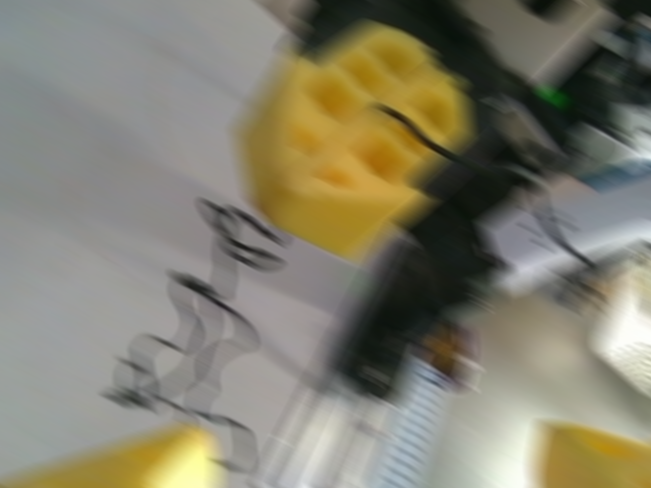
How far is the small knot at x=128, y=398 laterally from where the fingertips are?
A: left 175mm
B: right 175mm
A: left 175mm
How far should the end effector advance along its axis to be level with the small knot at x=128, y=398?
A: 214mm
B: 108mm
A: 214mm
